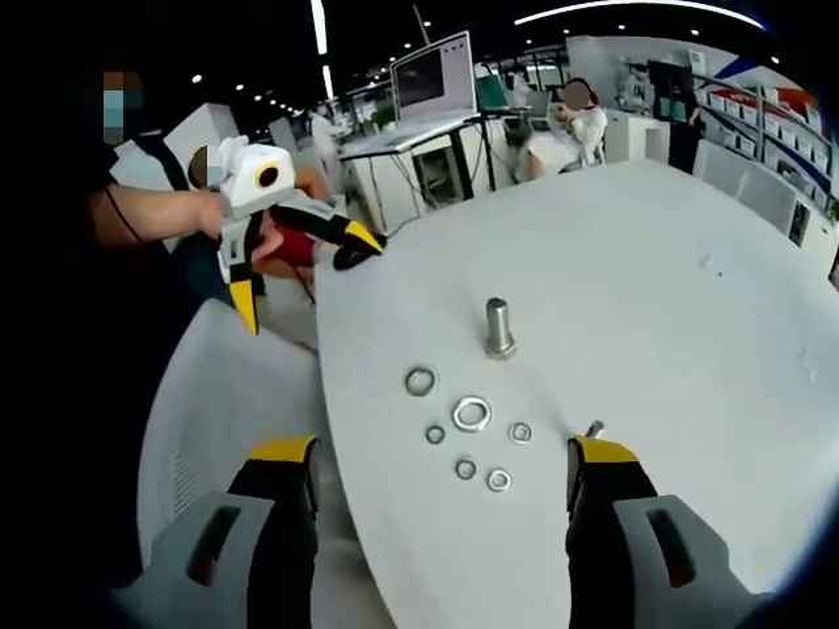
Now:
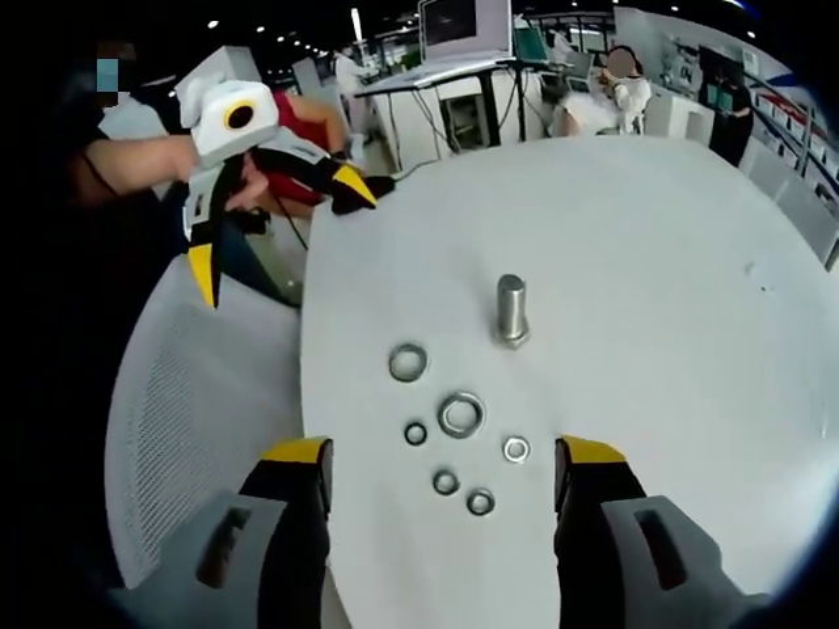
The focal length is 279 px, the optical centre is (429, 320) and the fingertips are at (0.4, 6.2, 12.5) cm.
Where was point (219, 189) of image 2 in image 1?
[248, 238]
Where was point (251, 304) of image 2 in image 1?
[276, 345]
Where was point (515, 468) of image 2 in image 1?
[523, 448]
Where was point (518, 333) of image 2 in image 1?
[507, 345]
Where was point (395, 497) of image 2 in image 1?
[424, 488]
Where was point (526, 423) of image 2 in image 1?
[526, 413]
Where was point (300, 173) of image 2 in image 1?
[315, 228]
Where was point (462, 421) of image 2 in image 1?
[472, 418]
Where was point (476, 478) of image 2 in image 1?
[491, 461]
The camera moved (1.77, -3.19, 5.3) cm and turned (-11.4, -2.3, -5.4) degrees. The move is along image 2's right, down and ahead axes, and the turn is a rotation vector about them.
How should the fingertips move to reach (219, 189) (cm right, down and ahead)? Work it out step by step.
In image 1: (248, 238)
Lens distortion: too large to triangulate
Depth ≈ 16.6 cm
Right of the camera ≈ -17.8 cm
Down from the camera ≈ -11.1 cm
Offset = (right, down, depth) - fingertips = (-17.8, -11.1, 16.6) - (0.4, 6.2, 12.5) = (-18.2, -17.3, 4.1) cm
Between the fingers? no
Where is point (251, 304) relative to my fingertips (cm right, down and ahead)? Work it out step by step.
In image 1: (276, 345)
Lens distortion: too large to triangulate
Depth ≈ 26.0 cm
Right of the camera ≈ -19.6 cm
Down from the camera ≈ -1.8 cm
Offset = (right, down, depth) - fingertips = (-19.6, -1.8, 26.0) - (0.4, 6.2, 12.5) = (-20.0, -8.0, 13.5) cm
Between the fingers? no
